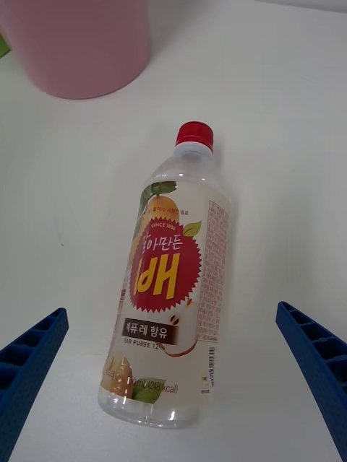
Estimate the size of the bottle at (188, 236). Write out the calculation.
Actual size ≈ 20.7 cm
Edge pixels: (148, 424), (211, 131)
Size in the image = √((211 − 148)² + (424 − 131)²) = 300 px
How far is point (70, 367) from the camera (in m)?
0.209
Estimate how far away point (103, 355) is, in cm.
21.2
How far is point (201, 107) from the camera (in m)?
0.292
